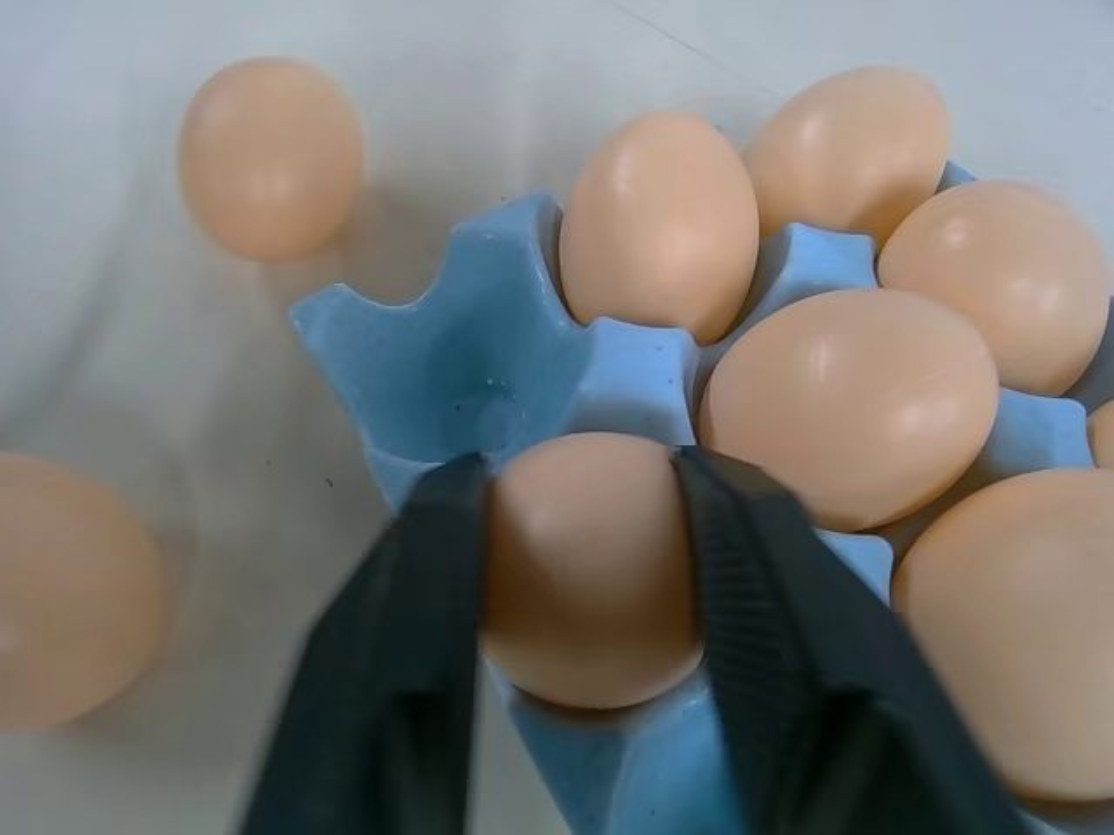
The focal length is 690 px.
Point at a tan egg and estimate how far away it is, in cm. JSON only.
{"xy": [658, 230], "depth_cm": 12.4}
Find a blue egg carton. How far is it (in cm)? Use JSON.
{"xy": [484, 366], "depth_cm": 14.8}
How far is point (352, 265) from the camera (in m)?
0.18
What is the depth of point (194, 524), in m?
0.14
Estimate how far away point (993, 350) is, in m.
0.12
